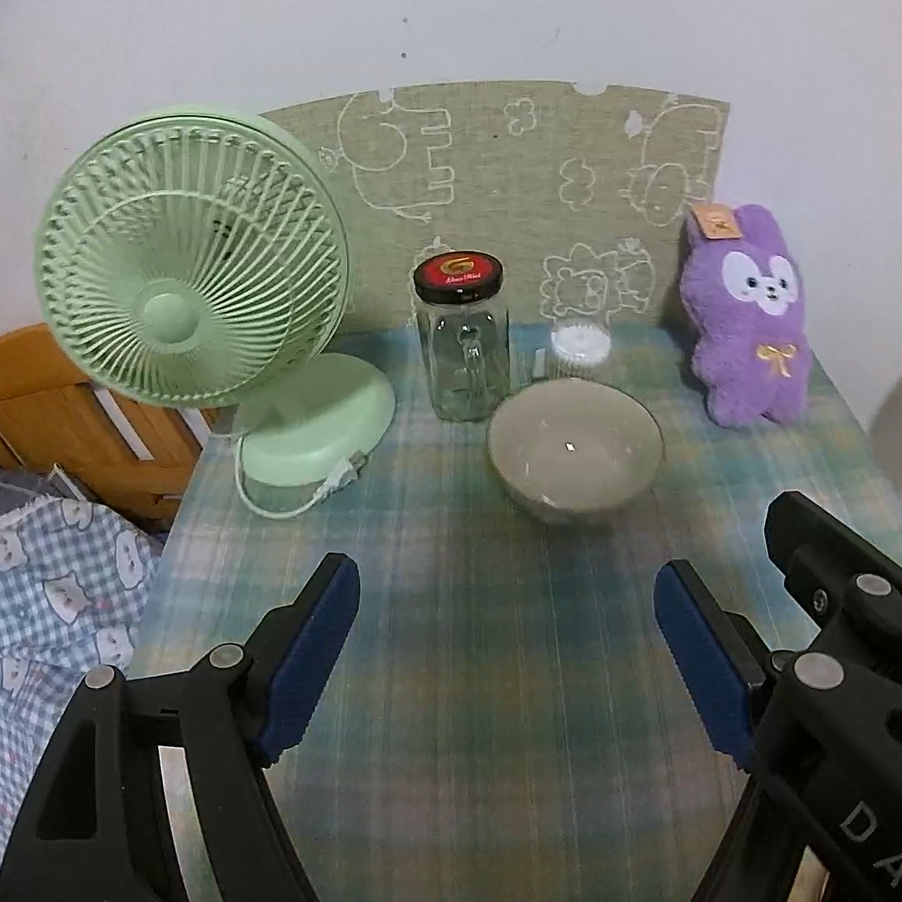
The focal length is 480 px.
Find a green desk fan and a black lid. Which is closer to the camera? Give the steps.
Green desk fan: pixel (188, 264), depth ≈ 20.5 cm
Black lid: pixel (459, 279), depth ≈ 35.8 cm
Compare the depths: 20.5 < 35.8
Closer: green desk fan
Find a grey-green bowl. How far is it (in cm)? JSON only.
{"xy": [575, 453], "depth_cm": 37.8}
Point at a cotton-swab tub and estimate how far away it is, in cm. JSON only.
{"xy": [581, 350], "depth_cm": 40.4}
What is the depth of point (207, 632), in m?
0.298
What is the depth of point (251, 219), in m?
0.206
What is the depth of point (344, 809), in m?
0.219
